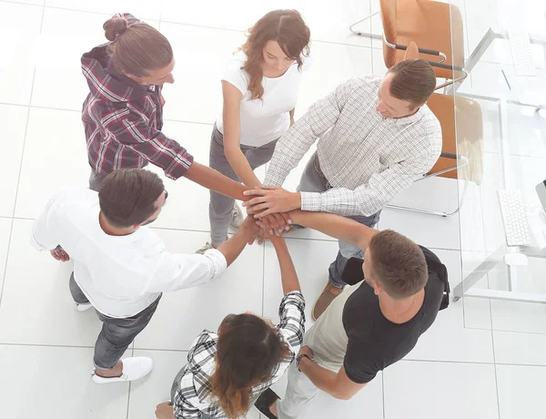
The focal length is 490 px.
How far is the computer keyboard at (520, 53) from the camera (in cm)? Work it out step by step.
Edge pixels: (517, 31), (526, 76)
True span ~ 27.3 cm
Span in the image = sqrt((526 - 517)**2 + (76 - 31)**2) = 46 px
Depth = focal length * true span / span in the image = 490 * 27.3 / 46 = 290.8 cm
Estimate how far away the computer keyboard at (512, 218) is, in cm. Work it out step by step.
Edge pixels: (509, 190), (519, 246)
True span ~ 28.7 cm
Span in the image = sqrt((519 - 509)**2 + (246 - 190)**2) = 57 px
Depth = focal length * true span / span in the image = 490 * 28.7 / 57 = 246.7 cm
